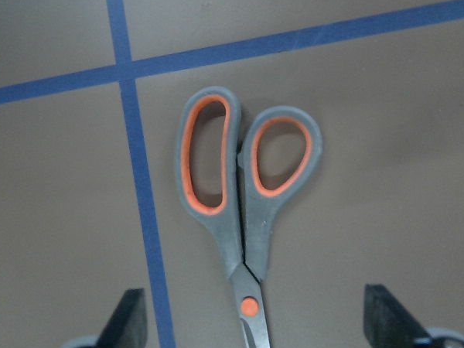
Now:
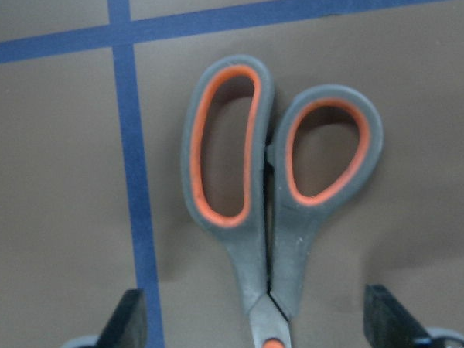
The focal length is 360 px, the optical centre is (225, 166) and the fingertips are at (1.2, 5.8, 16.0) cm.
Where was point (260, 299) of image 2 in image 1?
[237, 268]
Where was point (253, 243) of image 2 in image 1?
[230, 226]
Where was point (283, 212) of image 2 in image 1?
[251, 202]
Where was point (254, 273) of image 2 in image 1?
[232, 248]
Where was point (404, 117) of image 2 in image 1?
[338, 127]
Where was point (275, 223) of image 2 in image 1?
[246, 210]
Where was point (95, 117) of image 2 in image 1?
[109, 136]
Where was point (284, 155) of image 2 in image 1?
[250, 160]
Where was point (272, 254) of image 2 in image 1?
[244, 233]
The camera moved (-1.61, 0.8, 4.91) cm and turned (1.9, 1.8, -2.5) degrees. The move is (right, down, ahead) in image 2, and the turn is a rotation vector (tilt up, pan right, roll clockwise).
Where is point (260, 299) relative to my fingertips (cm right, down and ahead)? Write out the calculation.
Same point in image 1: (237, 268)
Lens distortion: small
Without the rotation = (237, 268) rotated by (-1.9, -1.8, 2.5) degrees = (221, 281)
Parallax in x = 221 - 260 = -39 px
Pixels from centre = 221 - 225 = -4 px
Depth = (focal length · move right - pixels from centre · move ahead) / parallax = (360 · (-1.61) - (-4) · 4.91) / (-39) = (-579.6 - (-19.64)) / (-39) = -559.96 / (-39) = 14.4 cm
Right of the camera = (x - centre x) · depth / focal length = (260 - 225) · 14.4 / 360 = 1.4 cm
Down from the camera = (y - centre y) · depth / focal length = (299 - 166) · 14.4 / 360 = 5.3 cm
From the fingertips = (right, down, depth) - fingertips = (1.4, 5.3, 14.4) - (1.2, 5.8, 16.0) = (0.2, -0.5, -1.6) cm
Would closing now pinch that exact spot? yes
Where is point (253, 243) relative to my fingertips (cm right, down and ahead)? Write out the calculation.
Same point in image 1: (230, 226)
Lens distortion: small
Without the rotation = (230, 226) rotated by (-1.9, -1.8, 2.5) degrees = (216, 238)
Parallax in x = 216 - 253 = -37 px
Pixels from centre = 216 - 225 = -9 px
Depth = (focal length · move right - pixels from centre · move ahead) / parallax = (360 · (-1.61) - (-9) · 4.91) / (-37) = (-579.6 - (-44.19)) / (-37) = -535.41 / (-37) = 14.5 cm
Right of the camera = (x - centre x) · depth / focal length = (253 - 225) · 14.5 / 360 = 1.1 cm
Down from the camera = (y - centre y) · depth / focal length = (243 - 166) · 14.5 / 360 = 3.1 cm
From the fingertips = (right, down, depth) - fingertips = (1.1, 3.1, 14.5) - (1.2, 5.8, 16.0) = (-0.1, -2.7, -1.5) cm
Would closing now pinch that exact spot? no
